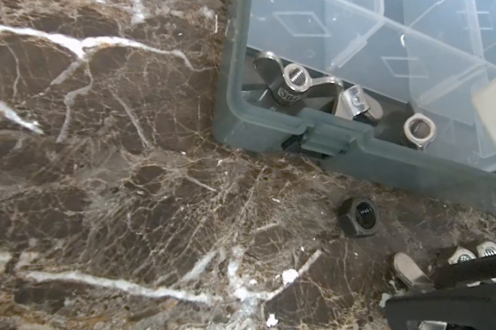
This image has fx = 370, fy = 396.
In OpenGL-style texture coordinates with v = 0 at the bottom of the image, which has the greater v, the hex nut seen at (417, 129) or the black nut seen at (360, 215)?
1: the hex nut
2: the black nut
1
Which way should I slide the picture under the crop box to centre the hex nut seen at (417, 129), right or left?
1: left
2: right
1
